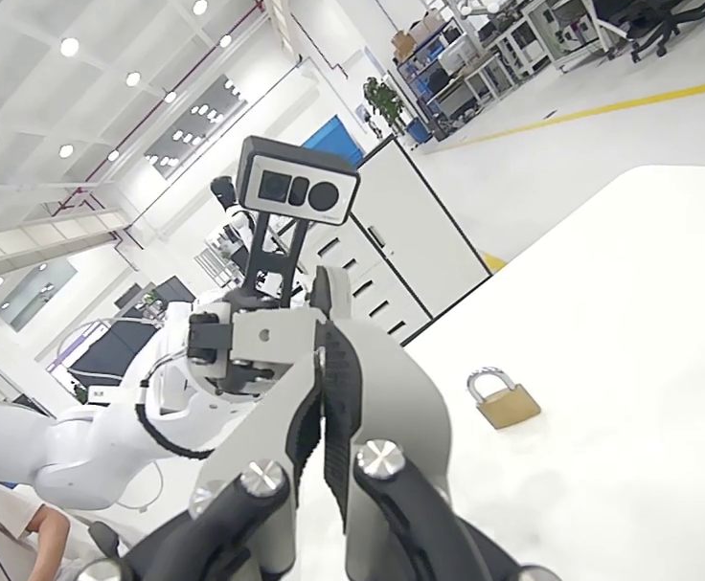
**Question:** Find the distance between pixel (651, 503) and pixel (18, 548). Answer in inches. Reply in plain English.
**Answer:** The vector from pixel (651, 503) to pixel (18, 548) has a length of 57.8 in.

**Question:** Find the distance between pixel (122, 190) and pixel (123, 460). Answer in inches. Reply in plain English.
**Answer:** The vector from pixel (122, 190) to pixel (123, 460) has a length of 288.4 in.

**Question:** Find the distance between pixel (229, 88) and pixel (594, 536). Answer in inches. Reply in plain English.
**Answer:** The vector from pixel (229, 88) to pixel (594, 536) has a length of 288.9 in.

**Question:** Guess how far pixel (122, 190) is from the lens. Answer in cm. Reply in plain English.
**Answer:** In camera coordinates, pixel (122, 190) has a depth of 682.3 cm.

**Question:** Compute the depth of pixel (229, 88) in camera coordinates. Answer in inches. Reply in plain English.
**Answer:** In this image, the depth of pixel (229, 88) is roughly 263.8 in.

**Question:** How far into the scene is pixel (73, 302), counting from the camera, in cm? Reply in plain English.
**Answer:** From the lens, pixel (73, 302) is about 631.9 cm away.

